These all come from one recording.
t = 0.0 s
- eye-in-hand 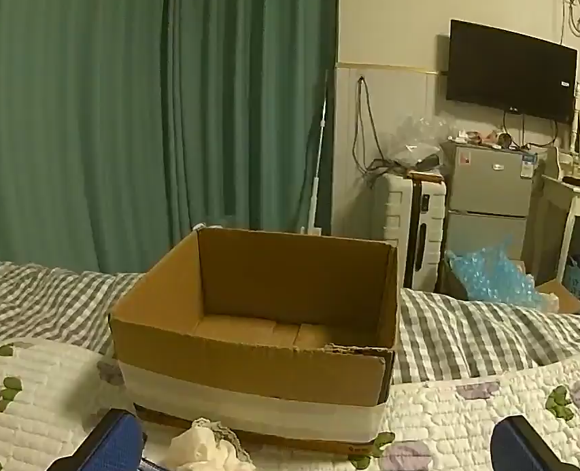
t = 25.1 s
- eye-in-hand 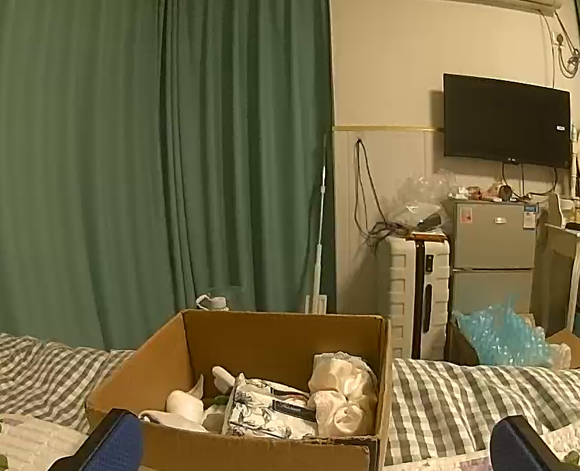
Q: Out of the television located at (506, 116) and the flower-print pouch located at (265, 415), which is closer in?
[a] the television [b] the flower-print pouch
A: b
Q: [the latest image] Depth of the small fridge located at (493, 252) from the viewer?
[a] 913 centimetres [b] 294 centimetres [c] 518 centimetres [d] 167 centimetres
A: d
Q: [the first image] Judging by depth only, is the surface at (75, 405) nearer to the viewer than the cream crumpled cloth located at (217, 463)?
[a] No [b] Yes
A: a
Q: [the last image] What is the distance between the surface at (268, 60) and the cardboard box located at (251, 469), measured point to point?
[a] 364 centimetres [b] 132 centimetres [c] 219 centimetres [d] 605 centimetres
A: c
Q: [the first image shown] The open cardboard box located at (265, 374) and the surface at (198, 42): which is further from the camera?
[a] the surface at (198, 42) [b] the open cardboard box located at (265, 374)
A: a
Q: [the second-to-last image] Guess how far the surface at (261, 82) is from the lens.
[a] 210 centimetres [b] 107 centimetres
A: a
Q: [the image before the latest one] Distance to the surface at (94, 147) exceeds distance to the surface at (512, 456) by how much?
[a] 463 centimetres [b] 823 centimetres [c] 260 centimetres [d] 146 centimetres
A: d
